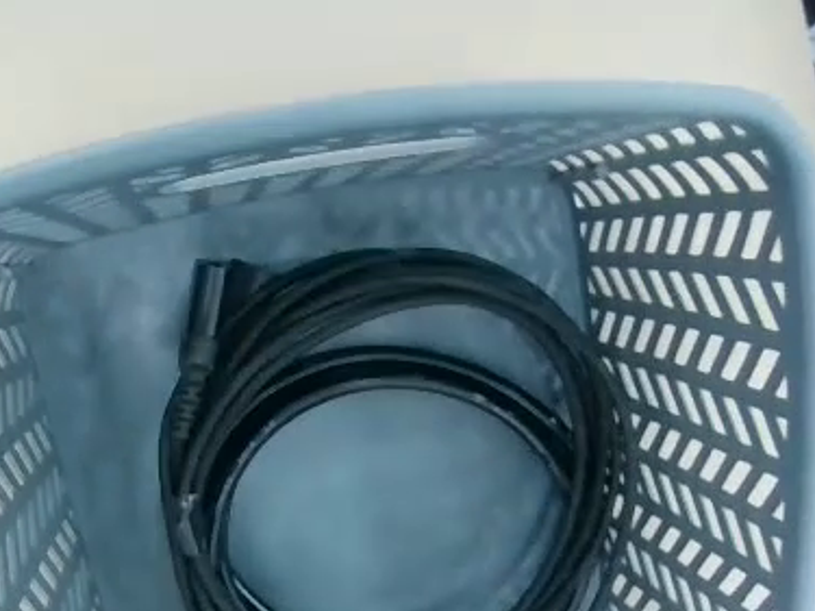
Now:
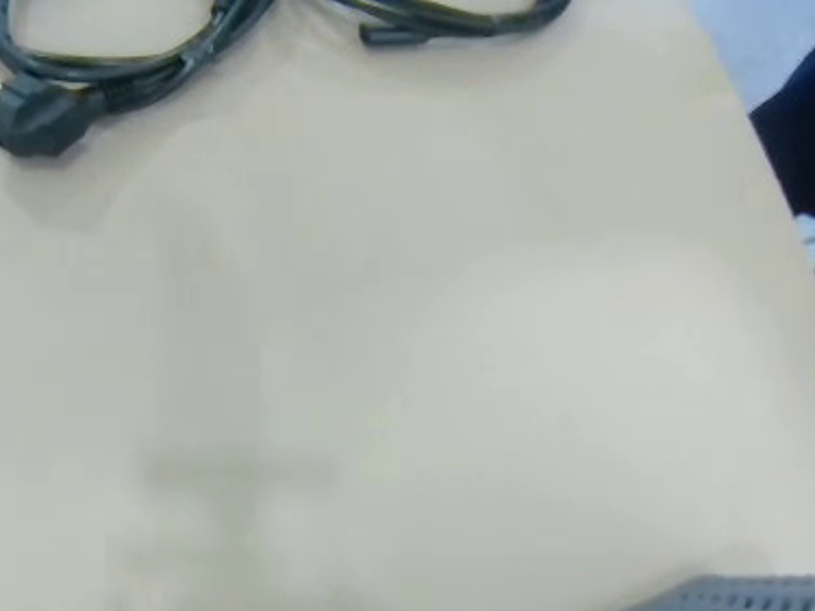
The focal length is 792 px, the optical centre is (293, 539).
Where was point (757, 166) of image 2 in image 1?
out of view
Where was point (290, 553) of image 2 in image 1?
out of view
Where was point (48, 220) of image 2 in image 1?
out of view
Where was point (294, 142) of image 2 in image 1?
out of view
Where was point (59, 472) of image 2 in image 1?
out of view
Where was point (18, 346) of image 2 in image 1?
out of view
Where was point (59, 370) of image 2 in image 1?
out of view
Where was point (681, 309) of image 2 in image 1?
out of view
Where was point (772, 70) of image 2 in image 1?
out of view
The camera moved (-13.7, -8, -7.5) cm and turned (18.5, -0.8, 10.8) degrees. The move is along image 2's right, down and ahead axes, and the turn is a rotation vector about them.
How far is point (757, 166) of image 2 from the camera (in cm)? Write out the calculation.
In image 1: out of view, so can't triangulate
Estimated depth ~ 36.5 cm
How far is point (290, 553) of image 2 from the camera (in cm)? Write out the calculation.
In image 1: out of view, so can't triangulate
Estimated depth ~ 33.5 cm
